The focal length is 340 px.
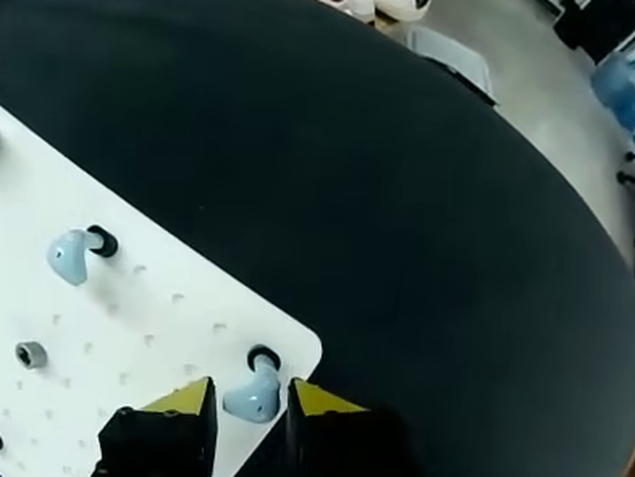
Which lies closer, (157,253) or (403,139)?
(157,253)

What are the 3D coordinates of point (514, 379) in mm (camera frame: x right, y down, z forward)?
(114, 75, 156)

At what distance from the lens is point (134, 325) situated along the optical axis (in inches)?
4.63

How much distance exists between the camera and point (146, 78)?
0.15m

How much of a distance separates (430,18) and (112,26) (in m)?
1.68

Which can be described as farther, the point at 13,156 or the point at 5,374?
the point at 13,156

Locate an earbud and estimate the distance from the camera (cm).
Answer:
(254,395), 8.8 cm

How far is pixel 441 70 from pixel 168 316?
0.21 meters

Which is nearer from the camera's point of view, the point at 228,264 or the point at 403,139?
the point at 228,264

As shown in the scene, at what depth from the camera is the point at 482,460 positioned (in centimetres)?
14.2

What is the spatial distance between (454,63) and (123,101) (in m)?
1.40

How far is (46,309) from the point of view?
0.11 metres

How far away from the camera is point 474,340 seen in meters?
0.15

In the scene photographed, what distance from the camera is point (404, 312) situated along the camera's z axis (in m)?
0.15

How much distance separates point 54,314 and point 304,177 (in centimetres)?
12.8

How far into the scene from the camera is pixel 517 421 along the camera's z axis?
0.498ft

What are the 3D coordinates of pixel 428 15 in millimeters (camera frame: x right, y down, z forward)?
(601, -1082, 1359)

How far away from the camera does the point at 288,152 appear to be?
155mm
